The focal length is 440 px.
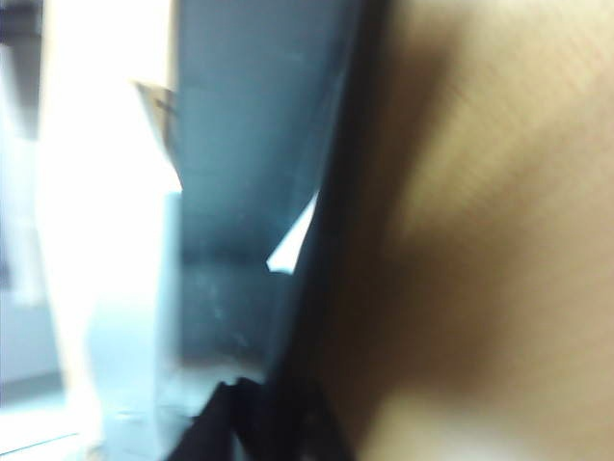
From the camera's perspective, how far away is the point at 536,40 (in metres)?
0.07

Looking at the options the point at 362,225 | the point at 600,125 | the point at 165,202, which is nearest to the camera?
the point at 600,125

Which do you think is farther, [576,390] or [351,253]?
[351,253]

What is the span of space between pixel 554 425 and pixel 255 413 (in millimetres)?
60

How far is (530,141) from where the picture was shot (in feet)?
0.24

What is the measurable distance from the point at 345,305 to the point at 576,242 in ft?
0.21

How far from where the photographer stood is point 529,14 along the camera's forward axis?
0.07 metres

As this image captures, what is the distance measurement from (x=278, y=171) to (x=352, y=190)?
0.03 metres

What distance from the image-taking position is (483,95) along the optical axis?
79 millimetres

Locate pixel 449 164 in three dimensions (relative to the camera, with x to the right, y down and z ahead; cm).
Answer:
(2.8, -1.3, 8.6)

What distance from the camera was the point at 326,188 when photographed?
11.8 cm

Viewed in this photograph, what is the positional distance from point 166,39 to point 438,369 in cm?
17.5

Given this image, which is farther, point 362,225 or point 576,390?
point 362,225

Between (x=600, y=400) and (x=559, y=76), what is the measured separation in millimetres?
51

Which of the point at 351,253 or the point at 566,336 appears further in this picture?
the point at 351,253

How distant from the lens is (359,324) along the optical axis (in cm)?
11.4

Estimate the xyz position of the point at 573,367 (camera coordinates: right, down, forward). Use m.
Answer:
(0.043, 0.022, 0.071)

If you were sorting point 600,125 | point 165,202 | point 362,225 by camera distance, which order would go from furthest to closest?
point 165,202, point 362,225, point 600,125

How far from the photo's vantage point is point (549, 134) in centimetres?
6.9

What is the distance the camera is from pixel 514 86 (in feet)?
0.24

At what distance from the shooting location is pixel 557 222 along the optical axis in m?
0.07

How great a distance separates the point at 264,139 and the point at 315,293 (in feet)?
0.17

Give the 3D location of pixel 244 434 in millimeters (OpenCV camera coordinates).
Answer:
(-14, 44, 96)
